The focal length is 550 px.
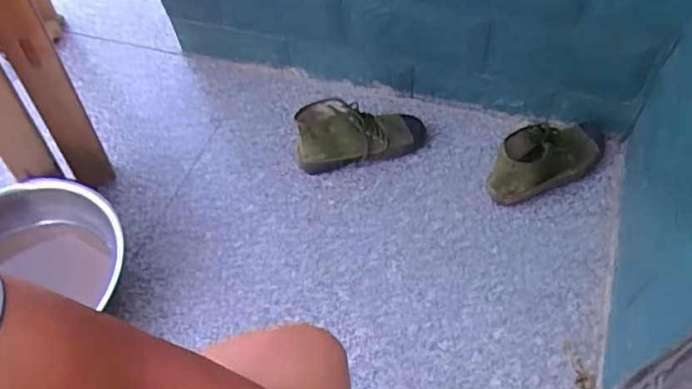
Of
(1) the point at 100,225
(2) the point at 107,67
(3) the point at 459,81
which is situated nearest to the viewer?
(1) the point at 100,225

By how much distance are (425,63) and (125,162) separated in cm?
61.2

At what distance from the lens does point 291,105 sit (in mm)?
1175

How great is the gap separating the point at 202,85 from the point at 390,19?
42.0 centimetres

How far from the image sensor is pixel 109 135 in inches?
43.74

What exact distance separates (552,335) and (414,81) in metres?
0.566

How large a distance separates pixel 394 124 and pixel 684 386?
0.669 meters

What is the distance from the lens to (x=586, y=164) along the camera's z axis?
38.73 inches

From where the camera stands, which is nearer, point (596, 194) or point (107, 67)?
point (596, 194)

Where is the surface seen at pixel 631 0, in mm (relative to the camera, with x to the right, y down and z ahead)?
(481, -326, 909)

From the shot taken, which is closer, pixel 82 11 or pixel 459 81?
pixel 459 81

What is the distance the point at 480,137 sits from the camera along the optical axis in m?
1.098

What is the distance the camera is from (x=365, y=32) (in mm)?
1054

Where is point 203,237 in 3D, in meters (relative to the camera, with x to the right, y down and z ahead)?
(-0.256, 0.077, 0.998)

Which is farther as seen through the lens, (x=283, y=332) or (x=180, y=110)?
(x=180, y=110)

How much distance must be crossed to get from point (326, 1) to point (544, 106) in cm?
46.7

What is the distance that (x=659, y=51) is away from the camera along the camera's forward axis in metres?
0.901

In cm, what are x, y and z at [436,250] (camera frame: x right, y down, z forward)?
(16.0, 9.9, 96.2)

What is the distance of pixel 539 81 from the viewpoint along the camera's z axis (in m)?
1.020

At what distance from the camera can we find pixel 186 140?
3.635 feet

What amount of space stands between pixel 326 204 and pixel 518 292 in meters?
0.375

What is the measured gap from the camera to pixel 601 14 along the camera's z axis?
3.102 ft

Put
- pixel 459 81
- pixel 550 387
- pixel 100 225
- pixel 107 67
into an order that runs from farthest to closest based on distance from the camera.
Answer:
pixel 107 67, pixel 459 81, pixel 100 225, pixel 550 387
